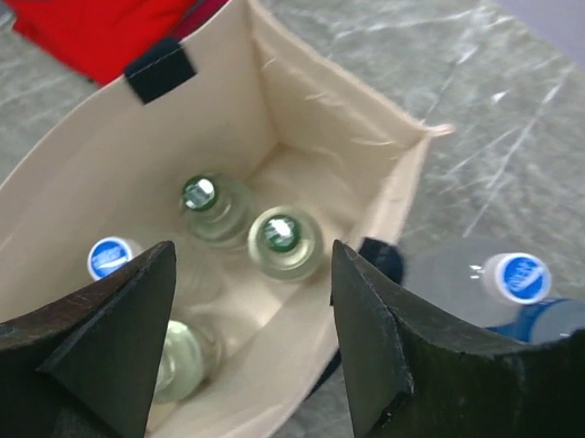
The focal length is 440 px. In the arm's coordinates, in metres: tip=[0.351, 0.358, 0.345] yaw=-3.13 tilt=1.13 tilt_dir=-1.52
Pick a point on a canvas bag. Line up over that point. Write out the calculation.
Canvas bag: at (337, 121)
Where the gripper would land: (292, 291)
Gap right in the image ≈ 0.037 m
Gap up in the image ≈ 0.094 m
Image right, in the arm's axes = (cos(yaw), sin(yaw)) = (cos(-3.13), sin(-3.13)) = (-1.000, -0.012)
Image up, in the arm's axes = (-sin(yaw), cos(yaw)) = (0.012, -1.000)
Move = gap right × image right + gap up × image up = 0.037 × (-1.000, -0.012) + 0.094 × (0.012, -1.000) = (-0.036, -0.094) m
Target = tip + move = (0.351, 0.358) + (-0.036, -0.094) = (0.315, 0.264) m
Distance to move = √((-0.036)² + (-0.094)²) = 0.101 m
Lined up to begin with (within 0.02 m)? 0.101 ≥ 0.02, so no
